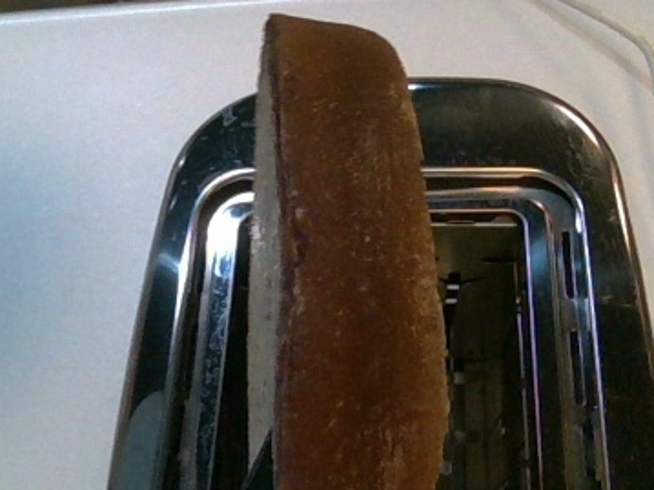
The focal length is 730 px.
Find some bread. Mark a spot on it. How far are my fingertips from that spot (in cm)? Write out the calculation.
Where the fingertips would meet: at (325, 435), depth ~ 10.0 cm
Bread: at (348, 354), depth ~ 7.2 cm
Forward = object depth - fingertip depth = 7.2 - 10.0 = -2.8 cm
Right of the fingertips ~ 0.0 cm
Down from the fingertips ~ -1.4 cm
Straight-line distance = sqrt(forward**2 + right**2 + down**2) = sqrt((-2.8)**2 + 0.0**2 + (-1.4)**2) = 3.1 cm
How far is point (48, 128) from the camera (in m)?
0.53
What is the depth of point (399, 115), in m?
0.09
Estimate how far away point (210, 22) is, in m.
0.55
